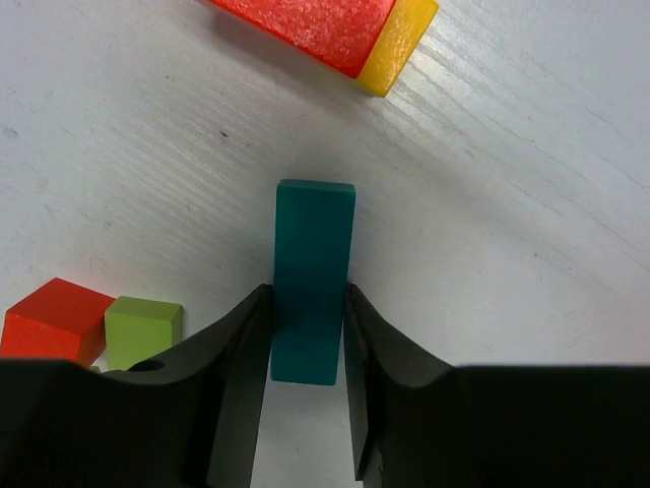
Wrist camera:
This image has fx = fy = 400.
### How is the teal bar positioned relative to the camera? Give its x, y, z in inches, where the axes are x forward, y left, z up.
(5.1, 0.1, 0.5)

